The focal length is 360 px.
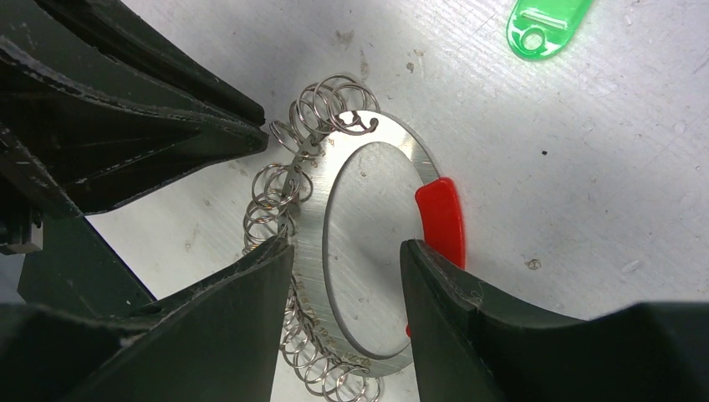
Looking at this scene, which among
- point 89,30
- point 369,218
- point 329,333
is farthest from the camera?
point 329,333

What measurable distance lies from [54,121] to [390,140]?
11.8 centimetres

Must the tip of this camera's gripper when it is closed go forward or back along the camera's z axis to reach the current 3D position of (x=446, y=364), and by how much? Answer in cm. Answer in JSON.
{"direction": "back", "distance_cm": 6.8}

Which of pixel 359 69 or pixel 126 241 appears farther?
pixel 126 241

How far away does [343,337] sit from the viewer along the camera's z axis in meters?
0.192

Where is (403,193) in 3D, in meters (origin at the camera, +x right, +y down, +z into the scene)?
(0.023, -0.003, 0.162)

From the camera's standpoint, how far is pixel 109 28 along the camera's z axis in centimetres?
11.1

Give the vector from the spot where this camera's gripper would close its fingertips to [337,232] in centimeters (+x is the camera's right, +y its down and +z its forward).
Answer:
(-0.4, -0.2, 3.1)

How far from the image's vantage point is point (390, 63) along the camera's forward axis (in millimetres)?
152

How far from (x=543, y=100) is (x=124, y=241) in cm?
26.9

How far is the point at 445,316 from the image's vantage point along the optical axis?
0.082 m

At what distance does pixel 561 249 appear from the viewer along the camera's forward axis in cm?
14.0

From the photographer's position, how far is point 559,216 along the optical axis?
13.8 cm

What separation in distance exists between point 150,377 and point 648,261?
0.157 metres

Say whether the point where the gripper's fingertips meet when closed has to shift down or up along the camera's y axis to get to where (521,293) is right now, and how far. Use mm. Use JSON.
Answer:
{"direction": "down", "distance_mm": 20}

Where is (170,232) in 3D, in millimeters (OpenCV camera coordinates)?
(-117, 20, 232)

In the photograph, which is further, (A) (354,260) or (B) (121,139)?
(A) (354,260)

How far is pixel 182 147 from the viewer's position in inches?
5.59

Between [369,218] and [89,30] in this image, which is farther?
[369,218]

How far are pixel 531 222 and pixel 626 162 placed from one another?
0.038 metres

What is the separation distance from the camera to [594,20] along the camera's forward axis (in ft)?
0.397

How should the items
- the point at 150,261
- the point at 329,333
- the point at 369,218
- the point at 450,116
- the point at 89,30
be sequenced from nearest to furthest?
the point at 89,30, the point at 450,116, the point at 369,218, the point at 329,333, the point at 150,261

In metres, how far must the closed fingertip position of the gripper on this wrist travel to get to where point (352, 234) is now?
0.028

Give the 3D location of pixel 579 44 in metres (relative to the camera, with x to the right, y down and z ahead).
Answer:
(0.079, -0.054, 0.124)

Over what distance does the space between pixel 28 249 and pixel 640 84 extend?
0.705 feet

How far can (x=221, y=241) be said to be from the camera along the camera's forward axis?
8.44 inches

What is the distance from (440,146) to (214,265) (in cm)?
15.3
